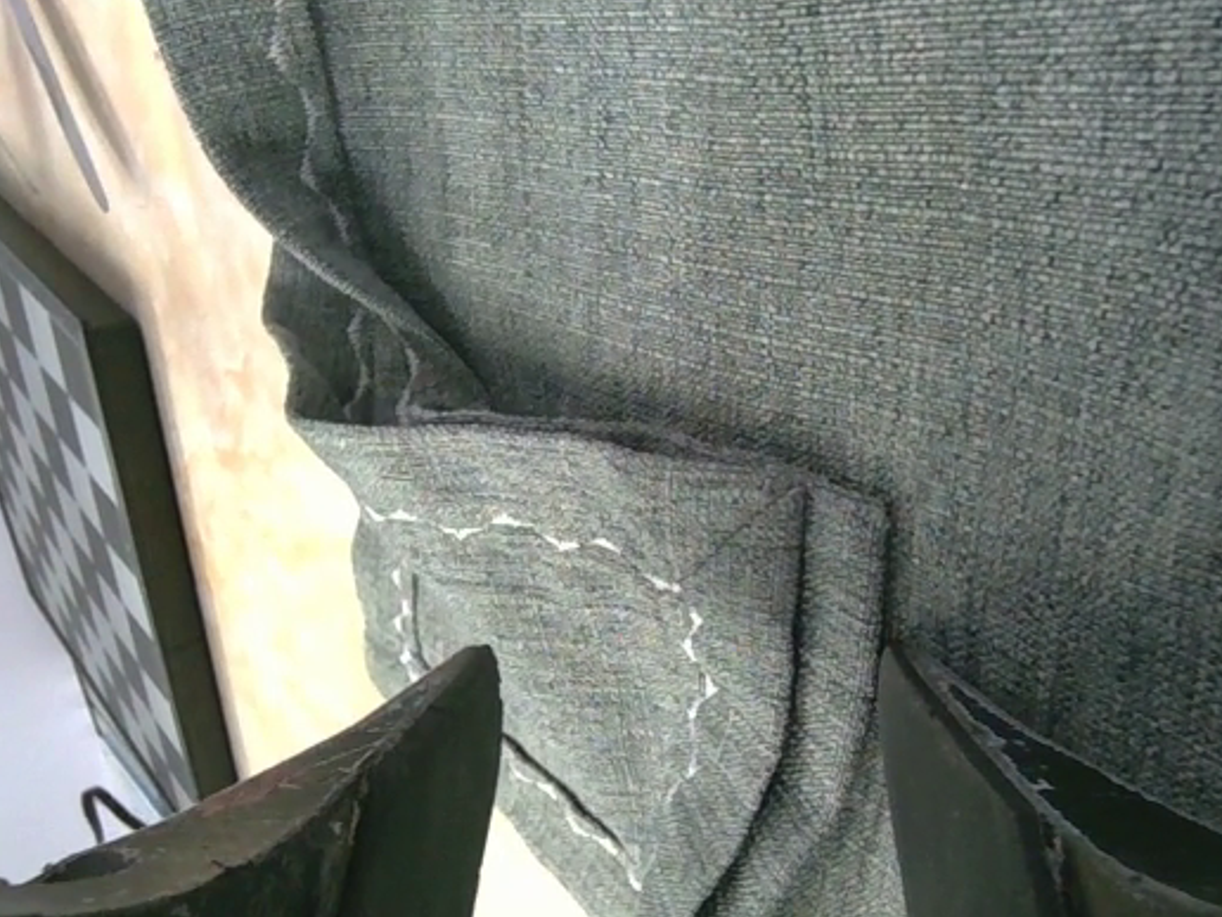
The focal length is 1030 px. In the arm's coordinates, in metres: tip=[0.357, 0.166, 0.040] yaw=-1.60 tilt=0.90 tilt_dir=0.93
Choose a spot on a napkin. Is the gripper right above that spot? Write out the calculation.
Napkin: pixel (1135, 306)
Spot straight below the gripper: (750, 638)
Gap right in the image ≈ 0.048 m
Gap up in the image ≈ 0.057 m
Image right, in the arm's axes = (cos(yaw), sin(yaw)) = (cos(-1.60), sin(-1.60)) = (-0.029, -1.000)
Image up, in the arm's axes = (-sin(yaw), cos(yaw)) = (1.000, -0.029)
Move = gap right × image right + gap up × image up = 0.048 × (-0.029, -1.000) + 0.057 × (1.000, -0.029) = (0.056, -0.050) m
New position = tip + move = (0.357, 0.166) + (0.056, -0.050) = (0.413, 0.116) m
Length of the move = √(0.056² + (-0.050)²) = 0.075 m
Lined up (within 0.02 m)? 0.075 ≥ 0.02, so no
